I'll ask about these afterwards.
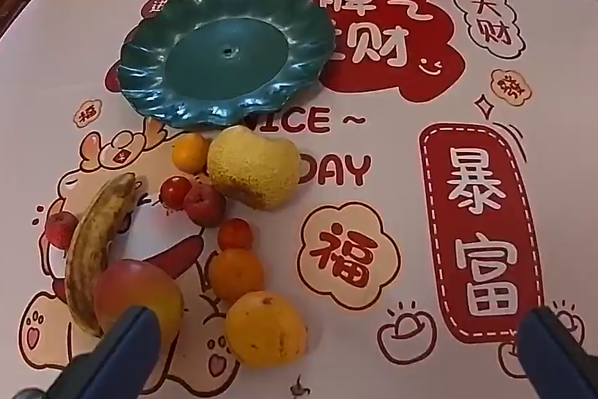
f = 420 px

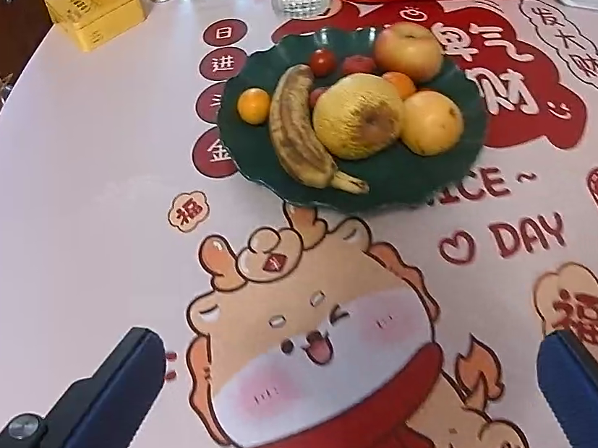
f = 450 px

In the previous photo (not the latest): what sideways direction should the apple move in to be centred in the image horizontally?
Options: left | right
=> right
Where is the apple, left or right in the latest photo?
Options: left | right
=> right
